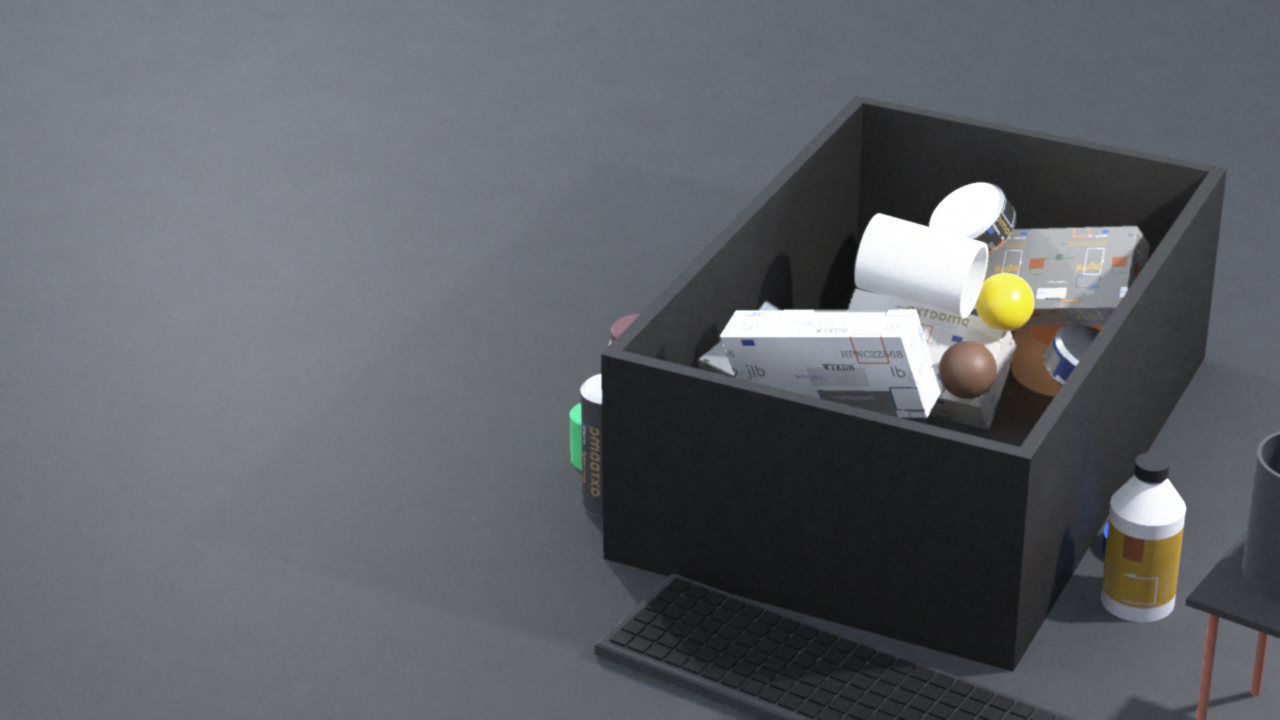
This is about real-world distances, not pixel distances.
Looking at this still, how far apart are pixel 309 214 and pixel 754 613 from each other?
939 millimetres

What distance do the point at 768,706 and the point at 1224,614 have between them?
39.8cm

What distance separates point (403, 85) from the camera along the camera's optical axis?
3.45 meters

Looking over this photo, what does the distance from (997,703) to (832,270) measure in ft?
2.32

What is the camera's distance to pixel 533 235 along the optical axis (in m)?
3.11

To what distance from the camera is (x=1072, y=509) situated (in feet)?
8.10

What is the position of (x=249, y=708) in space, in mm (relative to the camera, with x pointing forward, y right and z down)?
(2359, -335, 299)

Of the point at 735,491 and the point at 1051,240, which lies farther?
the point at 1051,240

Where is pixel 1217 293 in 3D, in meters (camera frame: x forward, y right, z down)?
(2.984, 0.626, -0.072)

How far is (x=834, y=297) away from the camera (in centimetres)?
294.5

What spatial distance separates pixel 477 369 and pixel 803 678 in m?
0.63

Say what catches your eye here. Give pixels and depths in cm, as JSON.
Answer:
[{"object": "ball", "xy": [1005, 302], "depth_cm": 266.6}]

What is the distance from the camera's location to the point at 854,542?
2412 millimetres

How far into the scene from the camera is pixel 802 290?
2847mm

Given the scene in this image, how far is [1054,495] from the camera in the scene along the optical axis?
2394 millimetres

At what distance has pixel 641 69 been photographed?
11.462 ft

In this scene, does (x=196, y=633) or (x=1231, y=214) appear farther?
(x=1231, y=214)

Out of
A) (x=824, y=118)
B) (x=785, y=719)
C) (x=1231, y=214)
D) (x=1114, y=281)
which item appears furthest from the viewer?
(x=824, y=118)
